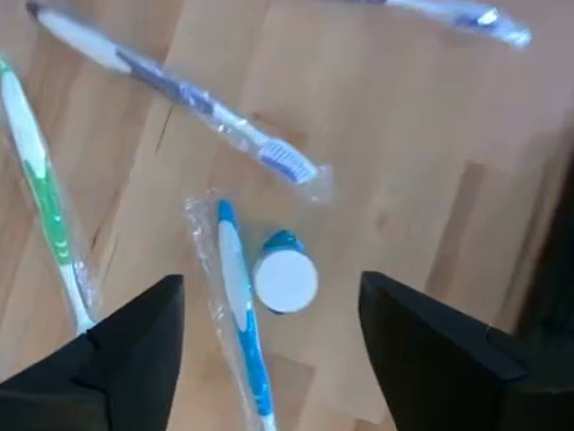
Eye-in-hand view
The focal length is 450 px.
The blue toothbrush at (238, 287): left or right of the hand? I'd say left.
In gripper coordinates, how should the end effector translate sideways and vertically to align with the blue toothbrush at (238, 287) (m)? The gripper should go 0.010 m to the left and 0.066 m down.
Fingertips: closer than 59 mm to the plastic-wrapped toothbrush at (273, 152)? no
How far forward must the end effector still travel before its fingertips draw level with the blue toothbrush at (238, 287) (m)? The blue toothbrush at (238, 287): 0.124 m.
